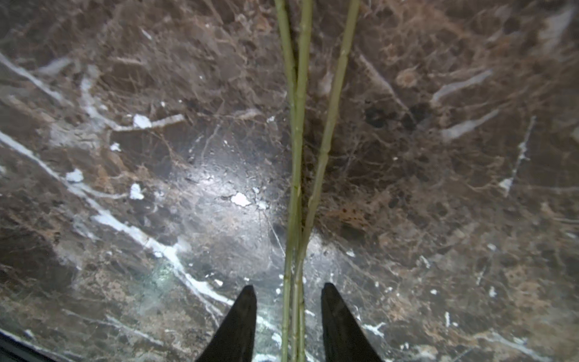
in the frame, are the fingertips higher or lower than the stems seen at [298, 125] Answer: lower
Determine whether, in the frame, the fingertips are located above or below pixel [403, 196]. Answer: below
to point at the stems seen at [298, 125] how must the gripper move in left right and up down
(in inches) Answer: 0.1 inches to the right; 2.6 inches up
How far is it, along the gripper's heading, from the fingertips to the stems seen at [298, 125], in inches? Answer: 1.4 inches
